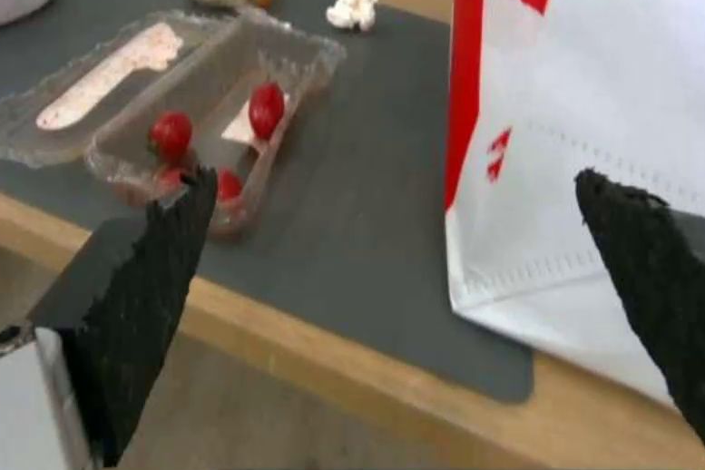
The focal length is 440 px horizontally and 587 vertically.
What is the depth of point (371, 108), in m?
0.390
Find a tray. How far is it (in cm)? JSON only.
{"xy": [200, 103], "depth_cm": 33.5}
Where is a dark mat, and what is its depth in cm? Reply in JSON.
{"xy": [363, 157], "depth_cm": 34.1}
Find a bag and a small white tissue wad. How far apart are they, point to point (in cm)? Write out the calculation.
Bag: at (654, 58), depth ≈ 17.2 cm
Small white tissue wad: at (352, 8), depth ≈ 48.8 cm
Gap in the image plane ≈ 16.7 cm
Depth gap = 48.8 − 17.2 = 31.6 cm
Distance = √(gap in the image plane² + depth gap²) = √(16.7² + 31.6²) = 35.7 cm
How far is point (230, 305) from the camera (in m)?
0.243
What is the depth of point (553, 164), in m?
0.205
